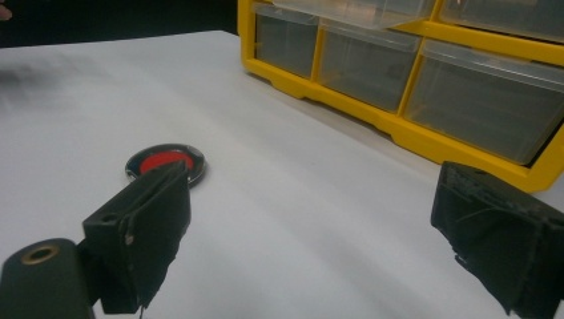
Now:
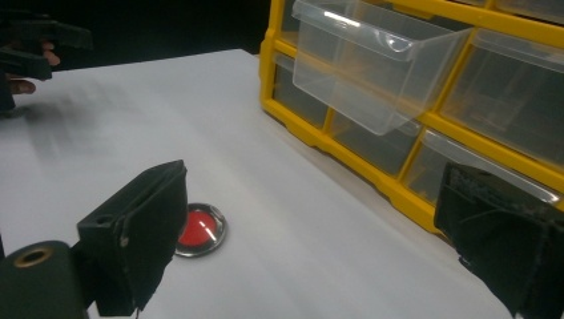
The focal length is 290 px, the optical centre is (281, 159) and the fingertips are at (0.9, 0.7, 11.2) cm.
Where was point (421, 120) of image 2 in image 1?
[418, 32]
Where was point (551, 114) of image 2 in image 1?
out of view
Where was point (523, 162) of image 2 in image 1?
[545, 48]
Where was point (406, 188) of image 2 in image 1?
[408, 120]
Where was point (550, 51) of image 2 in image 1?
out of view
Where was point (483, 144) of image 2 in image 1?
[494, 38]
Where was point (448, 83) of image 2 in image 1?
out of view
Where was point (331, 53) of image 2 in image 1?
out of view
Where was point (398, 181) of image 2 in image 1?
[398, 115]
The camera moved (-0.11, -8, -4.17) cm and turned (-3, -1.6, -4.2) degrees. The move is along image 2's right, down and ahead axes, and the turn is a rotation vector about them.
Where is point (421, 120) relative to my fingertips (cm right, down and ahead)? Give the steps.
In image 1: (418, 32)
Lens distortion: small
Corrected for the turn = (418, 32) rotated by (3, 1.6, 4.2) degrees = (441, 23)
Parallax in y = 23 - 120 = -97 px
Pixels from centre = 23 - 159 = -136 px
Depth = (focal length * move down - pixels from centre * move ahead) / parallax = (290 * (-8) - (-136) * (-4.17)) / (-97) = (-2320 - 567.12) / (-97) = -2887.12 / (-97) = 29.8 cm
Right of the camera = (x - centre x) * depth / focal length = (421 - 281) * 29.8 / 290 = 14.4 cm
Down from the camera = (y - centre y) * depth / focal length = (120 - 159) * 29.8 / 290 = -4.0 cm
Offset = (right, down, depth) - fingertips = (14.4, -4.0, 29.8) - (0.9, 0.7, 11.2) = (13.5, -4.7, 18.6) cm
If I closed now, would that point be between the fingertips? no
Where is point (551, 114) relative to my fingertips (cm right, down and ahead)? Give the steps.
In image 1: out of view, so can't triangulate
Estimated depth: about 22.3 cm
Right of the camera: about 20.9 cm
Down from the camera: about -3.4 cm
Offset = (right, down, depth) - fingertips = (20.9, -3.4, 22.3) - (0.9, 0.7, 11.2) = (20.0, -4.1, 11.1) cm
If I closed now, would that point be between the fingertips? no
